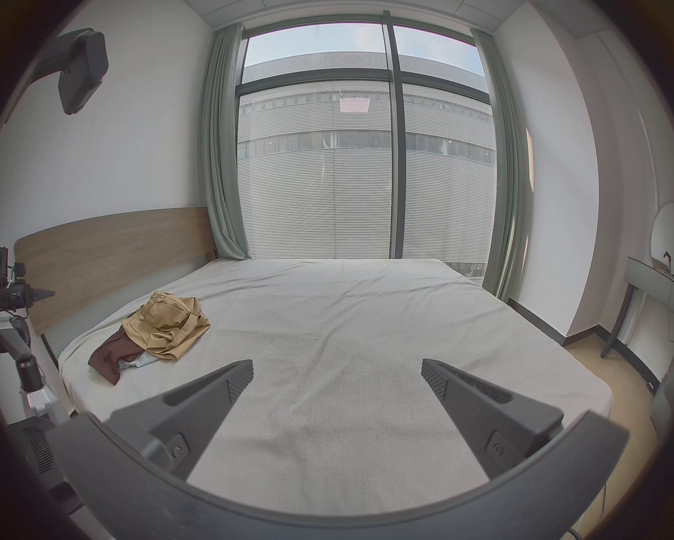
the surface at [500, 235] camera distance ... 122.5 cm
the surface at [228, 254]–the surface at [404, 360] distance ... 151.2 cm
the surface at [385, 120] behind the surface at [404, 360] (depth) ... 82.5 cm
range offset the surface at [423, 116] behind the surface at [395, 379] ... 78.0 cm
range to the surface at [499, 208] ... 118.5 cm
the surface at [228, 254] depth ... 140.5 cm
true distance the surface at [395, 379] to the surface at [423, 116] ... 182.9 cm
